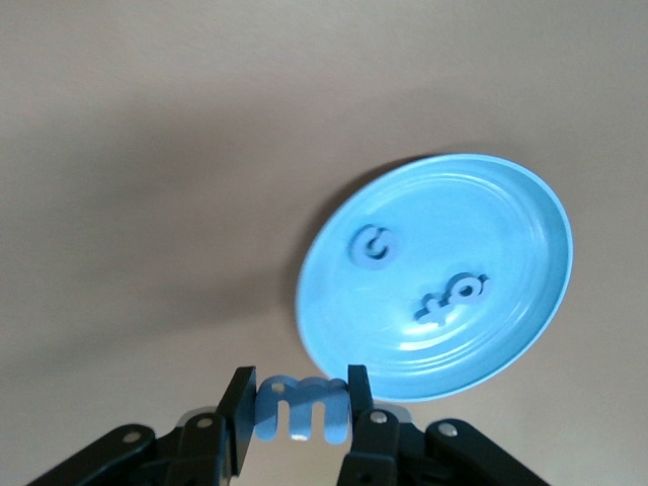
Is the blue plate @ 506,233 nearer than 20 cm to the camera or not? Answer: No.
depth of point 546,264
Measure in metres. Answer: 0.285 m.
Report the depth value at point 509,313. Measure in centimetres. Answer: 30.5 cm.
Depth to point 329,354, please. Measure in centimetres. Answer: 28.2 cm.
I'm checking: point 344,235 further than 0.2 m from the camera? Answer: Yes.
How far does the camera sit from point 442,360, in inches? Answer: 12.4 in.
